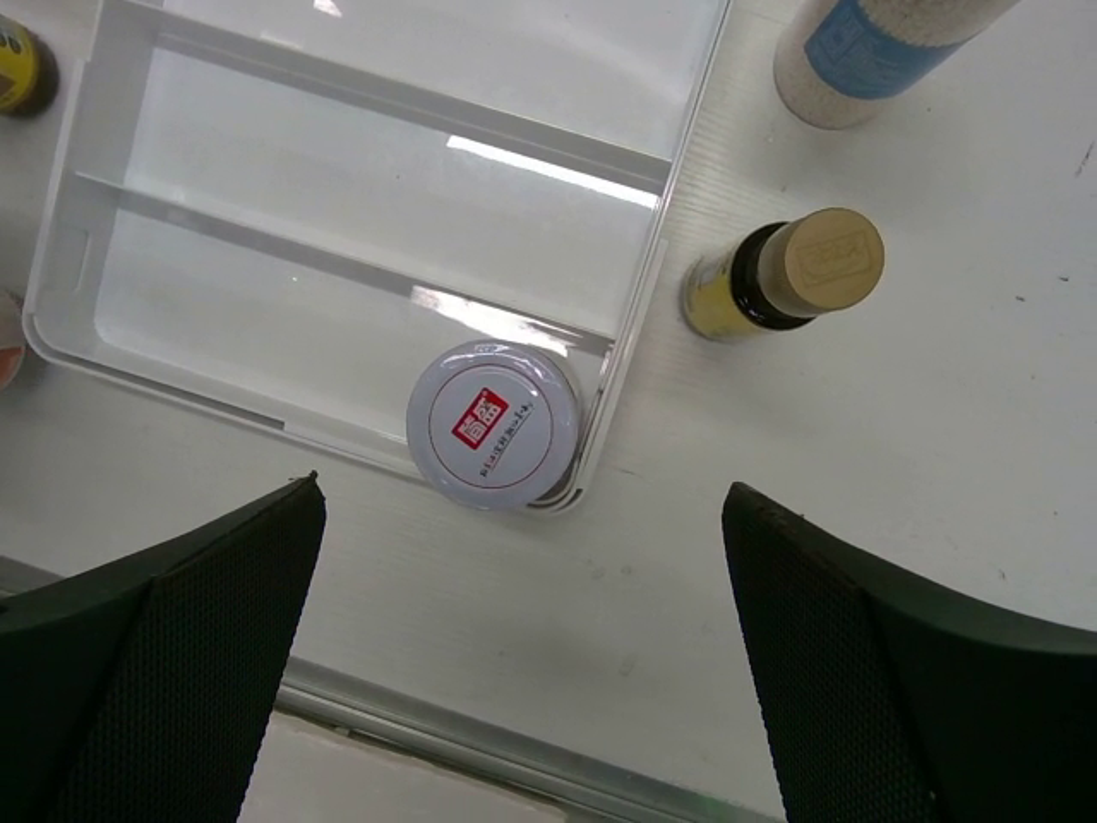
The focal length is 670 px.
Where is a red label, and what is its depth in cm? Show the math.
Position in the image: (482, 415)
Edges: (463, 441), (498, 395)
Size in pixels = sqrt((498 - 463)^2 + (441 - 395)^2) = 58 px
Actual size: about 2.1 cm
Depth = focal length * actual size / size in pixels = 670 * 2.1 / 58 = 24.3 cm
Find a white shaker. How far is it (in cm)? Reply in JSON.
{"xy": [851, 55], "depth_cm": 25.2}
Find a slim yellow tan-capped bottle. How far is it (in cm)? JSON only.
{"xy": [809, 266], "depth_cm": 18.3}
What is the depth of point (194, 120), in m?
0.328
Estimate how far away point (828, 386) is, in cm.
33.3
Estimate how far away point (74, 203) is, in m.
0.308
